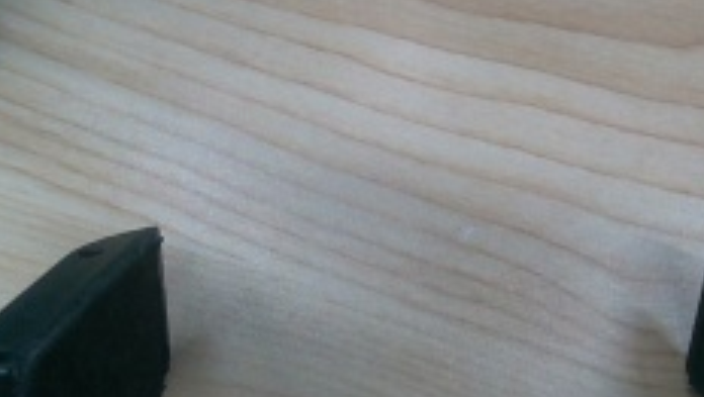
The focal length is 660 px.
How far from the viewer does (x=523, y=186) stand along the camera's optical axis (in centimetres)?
11.8

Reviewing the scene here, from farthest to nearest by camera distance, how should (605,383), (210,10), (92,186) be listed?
(210,10) > (92,186) > (605,383)

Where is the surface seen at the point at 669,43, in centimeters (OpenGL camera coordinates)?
(6.4, 3.1, -13.4)

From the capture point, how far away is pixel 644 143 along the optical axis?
122mm

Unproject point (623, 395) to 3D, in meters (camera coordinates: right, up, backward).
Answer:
(0.042, -0.030, -0.098)

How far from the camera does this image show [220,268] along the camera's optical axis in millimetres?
111

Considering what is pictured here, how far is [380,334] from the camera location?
105 millimetres

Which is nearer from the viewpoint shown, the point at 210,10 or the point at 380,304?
the point at 380,304

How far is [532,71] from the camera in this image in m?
0.131

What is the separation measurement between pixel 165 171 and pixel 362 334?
0.157 feet

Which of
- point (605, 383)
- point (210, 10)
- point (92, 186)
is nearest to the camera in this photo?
point (605, 383)

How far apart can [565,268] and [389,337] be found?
3.2cm

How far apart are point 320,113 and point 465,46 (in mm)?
33

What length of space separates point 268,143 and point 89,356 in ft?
0.204

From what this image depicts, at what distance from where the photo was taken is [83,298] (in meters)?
0.070

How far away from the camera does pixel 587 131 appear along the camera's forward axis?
0.405 ft

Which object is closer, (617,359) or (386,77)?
(617,359)

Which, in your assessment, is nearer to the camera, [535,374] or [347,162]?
[535,374]

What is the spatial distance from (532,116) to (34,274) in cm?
9.3

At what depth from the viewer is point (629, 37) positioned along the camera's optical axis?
13.5 cm

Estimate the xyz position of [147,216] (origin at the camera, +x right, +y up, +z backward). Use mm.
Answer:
(-36, -3, -117)

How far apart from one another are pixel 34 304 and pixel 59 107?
72mm

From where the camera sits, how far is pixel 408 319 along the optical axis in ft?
0.347
